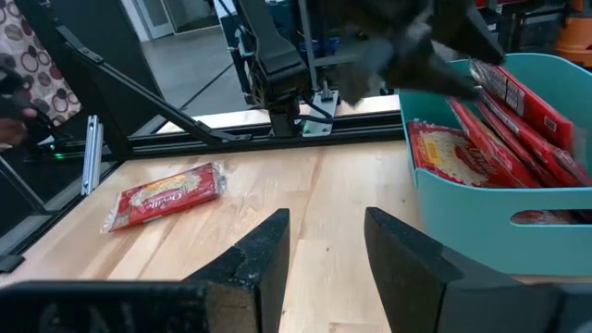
Prompt: The teal basket seen at <467, 212> would fall on which page of a book spread, right or left, if the image is printed as-is? Return JSON.
Response: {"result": "right"}

Prompt: With col = 1 - int(2 * x / width), which index would the red popcorn packet seen at <157, 199> get, column 1 or column 0? Return JSON.
Response: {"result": "column 1"}

